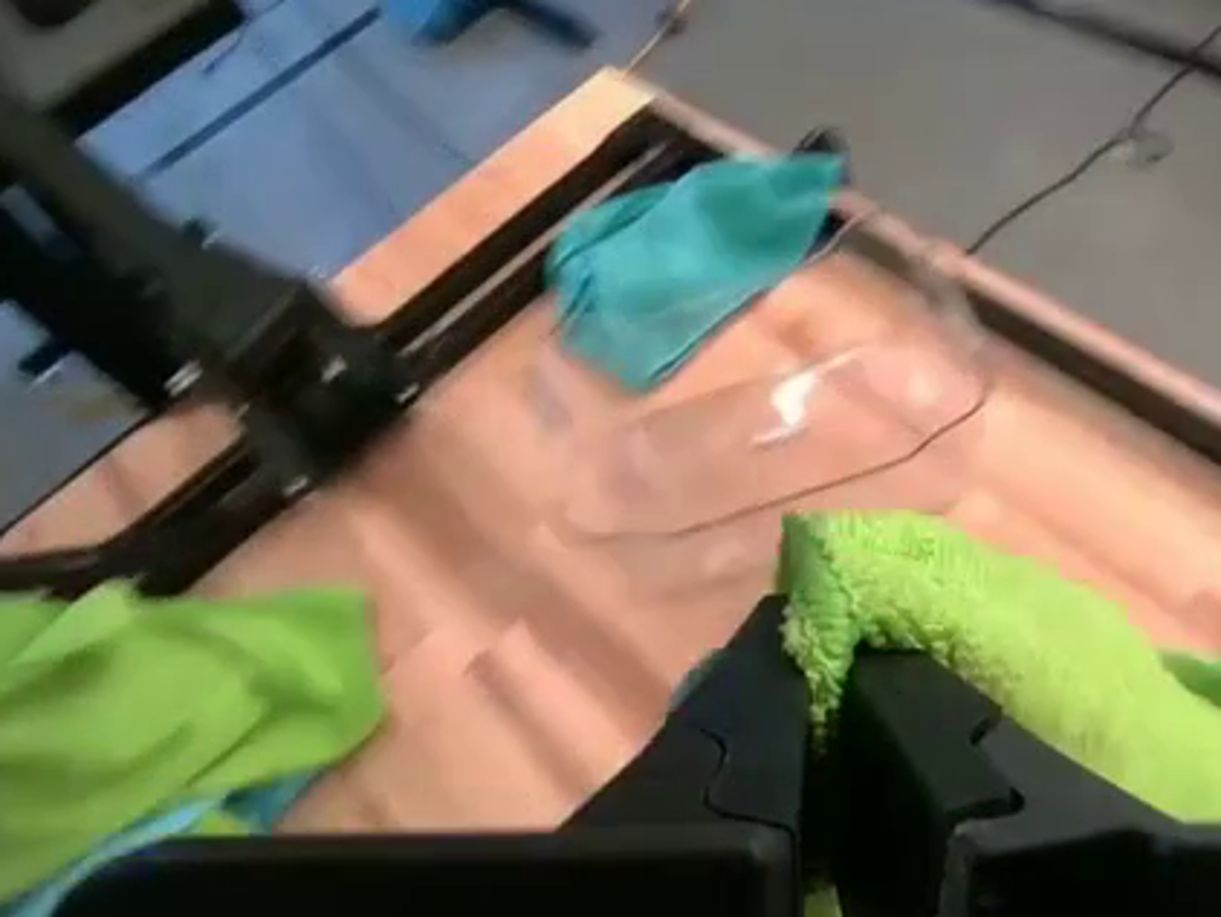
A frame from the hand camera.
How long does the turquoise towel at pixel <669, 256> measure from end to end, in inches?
8.9in

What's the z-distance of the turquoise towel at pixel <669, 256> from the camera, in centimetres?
73.6cm

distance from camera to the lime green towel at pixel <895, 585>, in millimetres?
96mm

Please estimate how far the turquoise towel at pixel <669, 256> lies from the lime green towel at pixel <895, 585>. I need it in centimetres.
67.0cm

